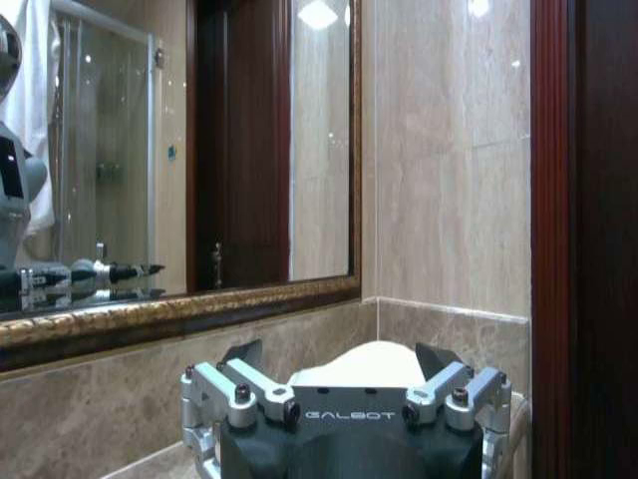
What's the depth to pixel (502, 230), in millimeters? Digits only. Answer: 724
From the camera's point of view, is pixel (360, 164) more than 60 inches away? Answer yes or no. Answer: No
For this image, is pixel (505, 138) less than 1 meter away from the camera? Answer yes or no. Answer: Yes
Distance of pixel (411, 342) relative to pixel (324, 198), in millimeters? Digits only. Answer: 440
